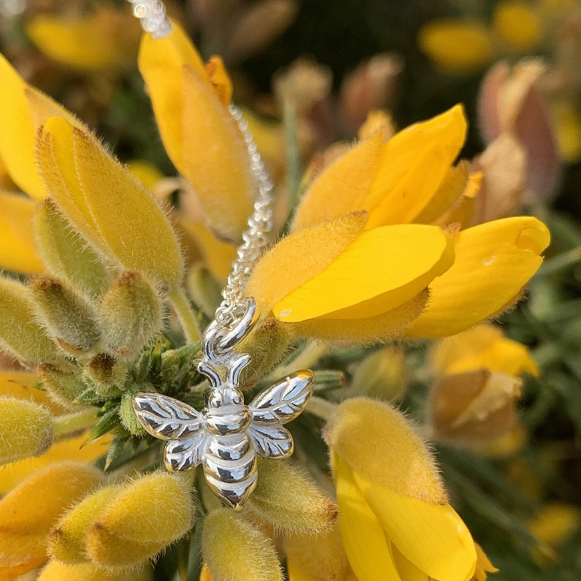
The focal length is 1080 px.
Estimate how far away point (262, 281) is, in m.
0.089
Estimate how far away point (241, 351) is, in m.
0.086
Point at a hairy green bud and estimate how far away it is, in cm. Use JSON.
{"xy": [5, 314], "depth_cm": 8.7}
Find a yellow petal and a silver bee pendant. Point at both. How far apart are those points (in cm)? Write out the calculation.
Yellow petal: at (371, 273), depth ≈ 8.2 cm
Silver bee pendant: at (226, 416), depth ≈ 8.4 cm
Difference in the image plane ≈ 1.5 cm
Depth difference = 8.4 - 8.2 = 0.2 cm
Total distance = √(difference in the image plane² + depth difference²) = √(1.5² + 0.2²) = 1.5 cm
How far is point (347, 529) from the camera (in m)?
0.088
